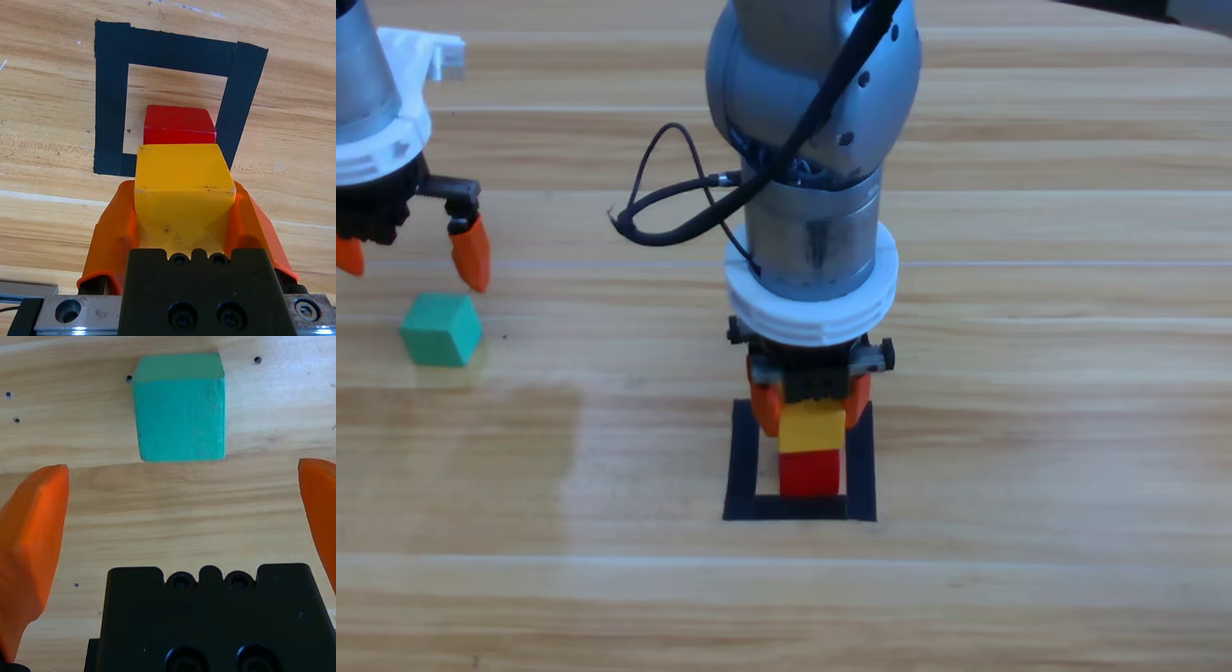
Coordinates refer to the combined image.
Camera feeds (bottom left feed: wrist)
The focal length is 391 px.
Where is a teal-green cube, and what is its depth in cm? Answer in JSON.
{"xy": [181, 407], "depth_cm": 16.9}
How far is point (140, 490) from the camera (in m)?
0.244
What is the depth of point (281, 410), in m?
0.211
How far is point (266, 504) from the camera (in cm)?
24.3
